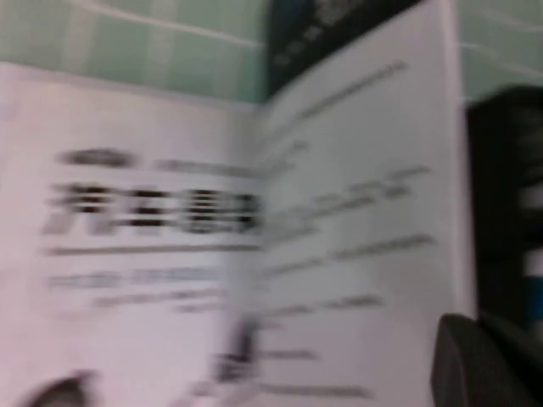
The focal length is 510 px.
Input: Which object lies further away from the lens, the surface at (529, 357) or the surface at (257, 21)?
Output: The surface at (257, 21)
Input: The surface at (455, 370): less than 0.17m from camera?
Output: Yes
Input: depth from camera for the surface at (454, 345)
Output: Approximately 0.098m
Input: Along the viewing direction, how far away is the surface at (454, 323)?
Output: Approximately 0.108m
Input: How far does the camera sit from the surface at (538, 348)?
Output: Approximately 0.096m
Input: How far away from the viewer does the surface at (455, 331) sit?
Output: Approximately 0.104m
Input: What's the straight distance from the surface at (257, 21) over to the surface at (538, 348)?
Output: Approximately 0.233m
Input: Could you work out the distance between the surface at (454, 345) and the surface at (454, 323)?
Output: Approximately 0.010m
